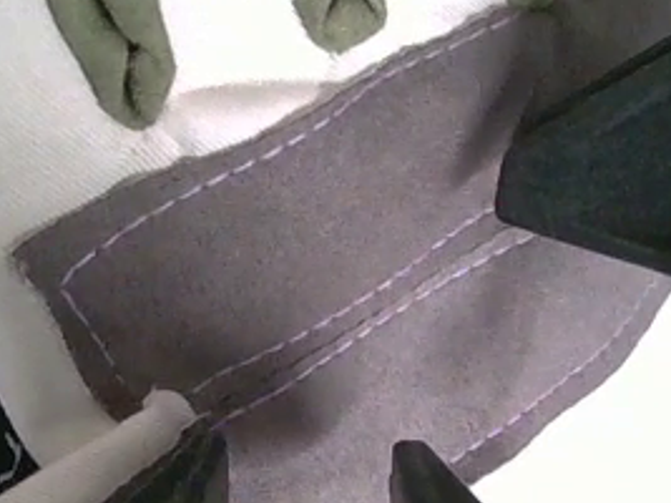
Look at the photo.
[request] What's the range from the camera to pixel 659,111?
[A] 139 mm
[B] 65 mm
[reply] [A]
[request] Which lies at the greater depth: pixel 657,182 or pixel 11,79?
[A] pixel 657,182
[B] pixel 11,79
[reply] [A]
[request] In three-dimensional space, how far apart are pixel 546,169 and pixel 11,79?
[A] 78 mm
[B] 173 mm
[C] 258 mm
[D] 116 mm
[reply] [A]
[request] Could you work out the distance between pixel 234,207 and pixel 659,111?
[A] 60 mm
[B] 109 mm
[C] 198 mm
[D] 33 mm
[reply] [A]
